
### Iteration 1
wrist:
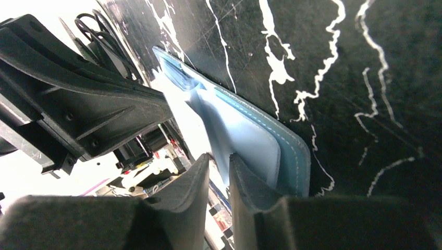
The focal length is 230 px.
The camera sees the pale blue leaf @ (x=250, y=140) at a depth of 10.6 centimetres.
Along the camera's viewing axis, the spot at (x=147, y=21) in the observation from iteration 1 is 16.6 centimetres out.

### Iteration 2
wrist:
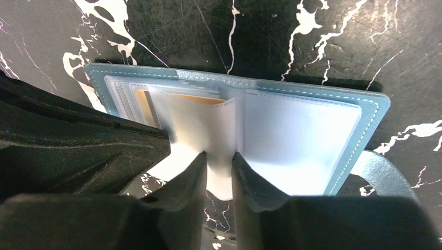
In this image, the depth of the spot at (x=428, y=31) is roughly 8.2 centimetres.

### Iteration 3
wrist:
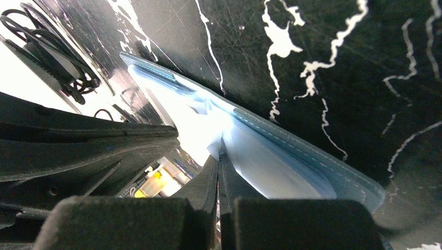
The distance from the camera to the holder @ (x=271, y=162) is 9.8 centimetres.
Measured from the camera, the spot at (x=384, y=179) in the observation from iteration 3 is 6.6 centimetres away.
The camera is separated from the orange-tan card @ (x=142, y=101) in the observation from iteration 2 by 13.2 centimetres.
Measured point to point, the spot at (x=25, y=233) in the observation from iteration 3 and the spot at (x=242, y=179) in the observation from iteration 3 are 12.4 centimetres apart.
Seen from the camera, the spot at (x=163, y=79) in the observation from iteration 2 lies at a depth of 12.3 centimetres.
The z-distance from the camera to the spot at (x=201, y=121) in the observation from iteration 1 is 13.3 centimetres.
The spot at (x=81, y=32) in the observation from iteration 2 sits 12.0 centimetres from the camera.
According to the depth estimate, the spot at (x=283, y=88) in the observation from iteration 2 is 10.8 centimetres from the camera.
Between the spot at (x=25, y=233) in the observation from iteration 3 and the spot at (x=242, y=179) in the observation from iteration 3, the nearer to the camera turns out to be the spot at (x=242, y=179) in the observation from iteration 3.
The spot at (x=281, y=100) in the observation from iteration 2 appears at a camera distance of 11.1 centimetres.
